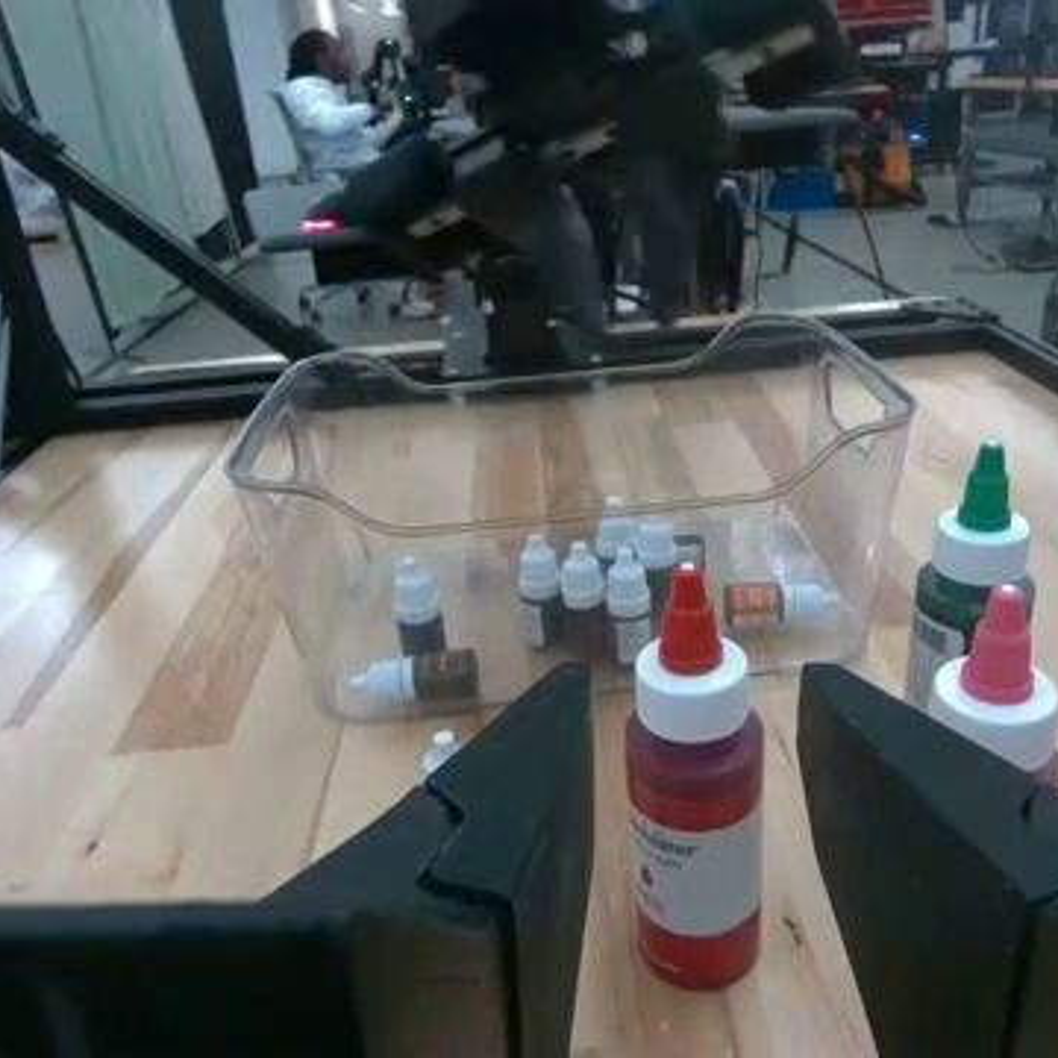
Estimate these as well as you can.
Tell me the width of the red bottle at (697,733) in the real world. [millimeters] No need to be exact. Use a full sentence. The true width of the red bottle at (697,733) is 32 mm.
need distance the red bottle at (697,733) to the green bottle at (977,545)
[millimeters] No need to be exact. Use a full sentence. The segment joining the red bottle at (697,733) and the green bottle at (977,545) has a length of 111 mm.
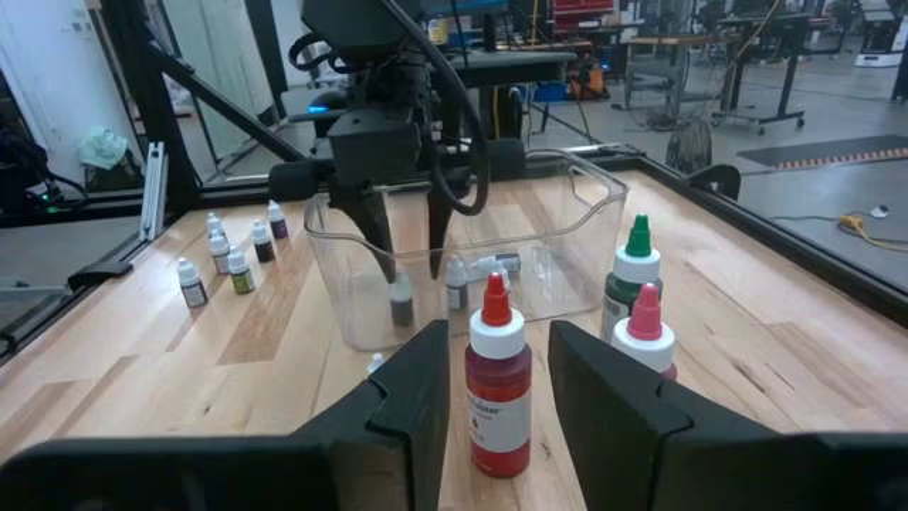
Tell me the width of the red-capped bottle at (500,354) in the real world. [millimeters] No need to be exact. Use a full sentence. The true width of the red-capped bottle at (500,354) is 32 mm.
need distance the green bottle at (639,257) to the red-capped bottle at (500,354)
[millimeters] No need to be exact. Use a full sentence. The segment joining the green bottle at (639,257) and the red-capped bottle at (500,354) has a length of 120 mm.
